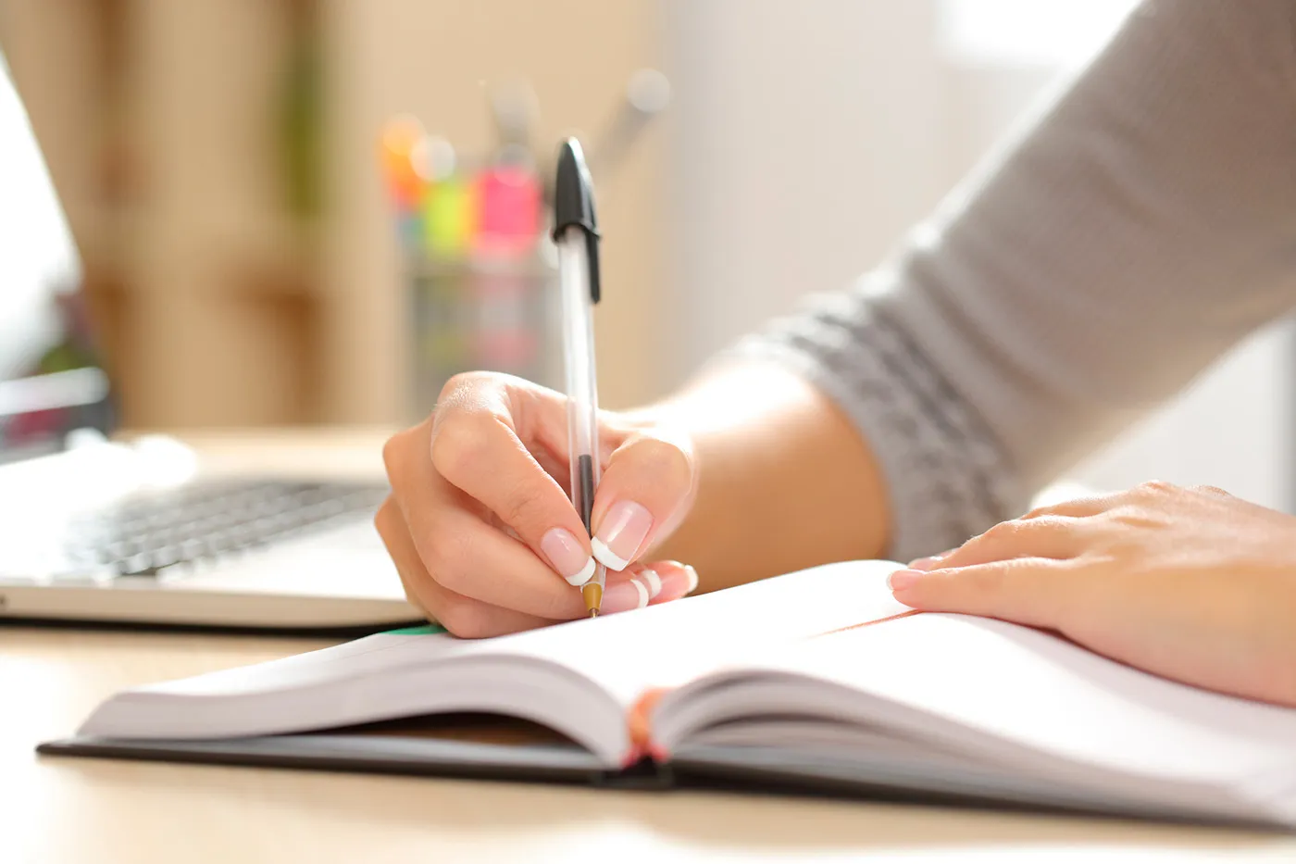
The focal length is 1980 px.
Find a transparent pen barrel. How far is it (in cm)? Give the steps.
Location: (579, 369)
Opposite edges: (573, 230), (586, 528)
Size in the image = √((586 − 573)² + (528 − 230)²) = 298 px
Physical size ≈ 9.6 cm
Distance = focal length × physical size / size in the image = 1980 × 9.6 / 298 = 63.8 cm
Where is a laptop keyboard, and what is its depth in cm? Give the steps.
Location: (211, 521)
Opposite edges: (67, 547), (385, 494)
Size in the image = √((385 − 67)² + (547 − 494)²) = 322 px
Physical size ≈ 14.3 cm
Distance = focal length × physical size / size in the image = 1980 × 14.3 / 322 = 87.9 cm
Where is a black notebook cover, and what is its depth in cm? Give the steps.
Location: (582, 770)
Opposite edges: (47, 743), (1263, 824)
Size in the image = √((1263 − 47)² + (824 − 743)²) = 1219 px
Physical size ≈ 31.2 cm
Distance = focal length × physical size / size in the image = 1980 × 31.2 / 1219 = 50.7 cm
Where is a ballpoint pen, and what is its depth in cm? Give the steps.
Location: (580, 336)
Opposite edges: (569, 138), (592, 617)
Size in the image = √((592 − 569)² + (617 − 138)²) = 480 px
Physical size ≈ 15.6 cm
Distance = focal length × physical size / size in the image = 1980 × 15.6 / 480 = 64.3 cm
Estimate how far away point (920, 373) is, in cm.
87.2
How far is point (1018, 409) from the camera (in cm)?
86.6
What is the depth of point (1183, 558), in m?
0.54
